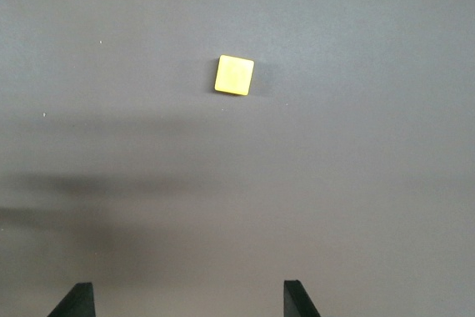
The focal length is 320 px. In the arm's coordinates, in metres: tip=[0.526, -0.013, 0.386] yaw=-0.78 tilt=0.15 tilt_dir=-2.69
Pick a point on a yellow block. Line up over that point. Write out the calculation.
Yellow block: at (235, 75)
Going straight down, the gripper lands at: (213, 145)
Offset right in the image ~ 0.035 m
Offset up in the image ~ 0.112 m
Image right, in the arm's axes = (cos(yaw), sin(yaw)) = (cos(-0.78), sin(-0.78)) = (0.711, -0.703)
Image up, in the arm's axes = (-sin(yaw), cos(yaw)) = (0.703, 0.711)
Move = offset right * image right + offset up * image up = 0.035 * (0.711, -0.703) + 0.112 * (0.703, 0.711) = (0.104, 0.055) m
Target = tip + move = (0.526, -0.013) + (0.104, 0.055) = (0.630, 0.042) m
Length of the move = sqrt(0.104**2 + 0.055**2) = 0.118 m
Lined up before the move (within 0.02 m)? 0.118 >= 0.02, so no
